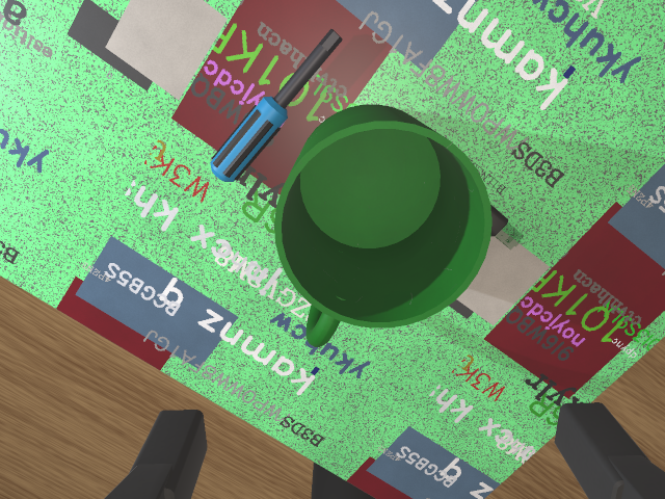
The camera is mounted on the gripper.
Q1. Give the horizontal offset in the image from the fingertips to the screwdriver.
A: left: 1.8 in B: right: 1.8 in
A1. A: left: 1.8 in

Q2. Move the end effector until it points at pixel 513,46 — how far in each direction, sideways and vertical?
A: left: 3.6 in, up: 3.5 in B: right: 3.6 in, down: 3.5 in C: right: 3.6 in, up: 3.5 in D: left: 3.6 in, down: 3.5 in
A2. C: right: 3.6 in, up: 3.5 in

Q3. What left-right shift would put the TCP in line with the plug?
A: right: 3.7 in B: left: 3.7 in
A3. A: right: 3.7 in

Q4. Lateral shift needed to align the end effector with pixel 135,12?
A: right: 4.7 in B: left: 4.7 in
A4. B: left: 4.7 in

